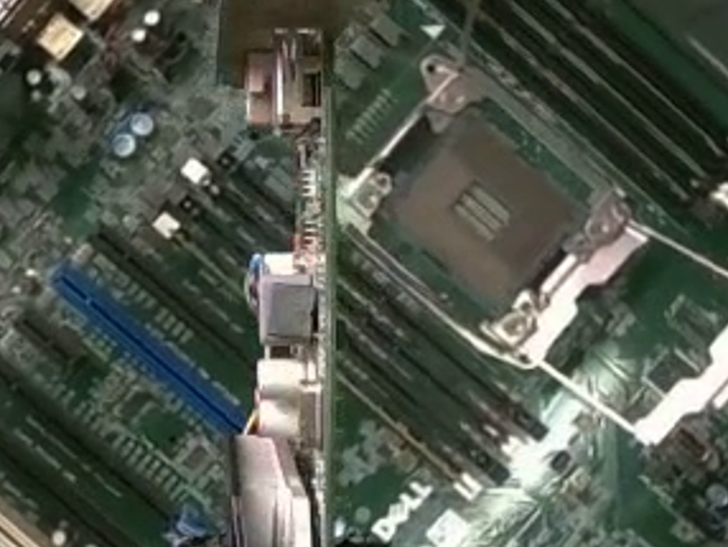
### What's the as-the-crow-flies distance from the surface at (110, 72) to the surface at (693, 199)? In mm, please.
211 millimetres

### Estimate the camera's range to the surface at (673, 159). In mm, please.
375 millimetres

### Camera distance of the surface at (724, 123)? In mm, please.
377 millimetres

